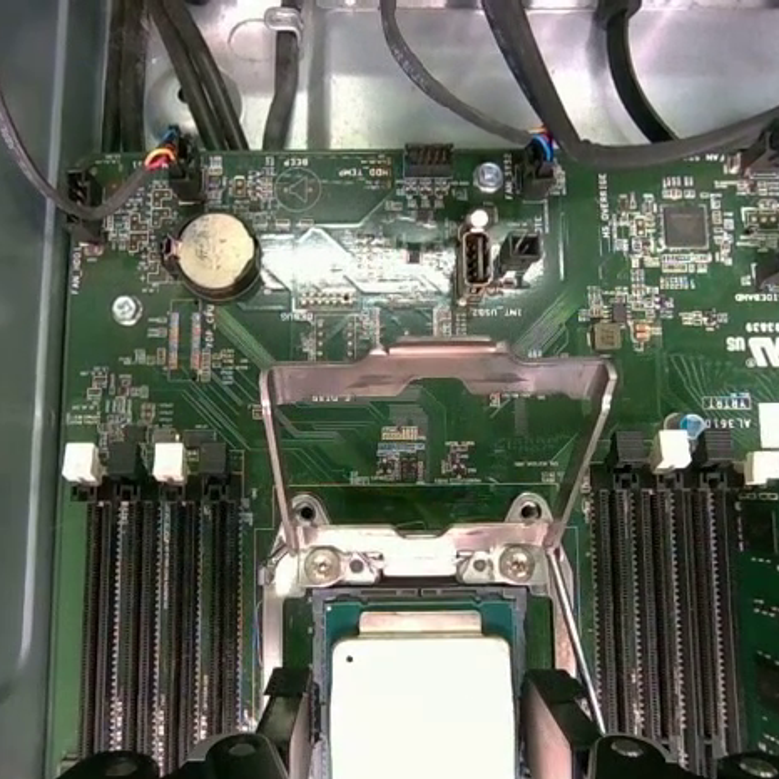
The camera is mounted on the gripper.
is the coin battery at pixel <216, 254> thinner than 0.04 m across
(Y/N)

Y.

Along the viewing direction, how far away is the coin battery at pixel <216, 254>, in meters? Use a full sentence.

In this image, the depth of the coin battery at pixel <216, 254> is roughly 0.168 m.

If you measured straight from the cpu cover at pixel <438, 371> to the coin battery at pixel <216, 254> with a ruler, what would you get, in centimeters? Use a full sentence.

The straight-line distance between the cpu cover at pixel <438, 371> and the coin battery at pixel <216, 254> is 6.4 cm.

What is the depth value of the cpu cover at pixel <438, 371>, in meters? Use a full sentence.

The range from the camera to the cpu cover at pixel <438, 371> is 0.170 m.

